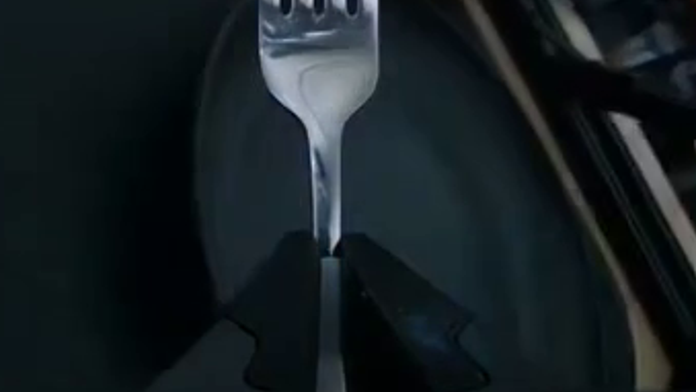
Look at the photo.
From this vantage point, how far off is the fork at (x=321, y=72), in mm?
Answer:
121 mm
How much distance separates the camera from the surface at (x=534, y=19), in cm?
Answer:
48.1 cm
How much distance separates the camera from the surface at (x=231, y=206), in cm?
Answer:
23.6 cm
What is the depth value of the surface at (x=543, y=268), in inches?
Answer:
15.0 in
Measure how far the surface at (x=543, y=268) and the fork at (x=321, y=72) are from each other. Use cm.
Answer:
29.0 cm
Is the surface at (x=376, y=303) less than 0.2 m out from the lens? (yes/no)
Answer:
yes
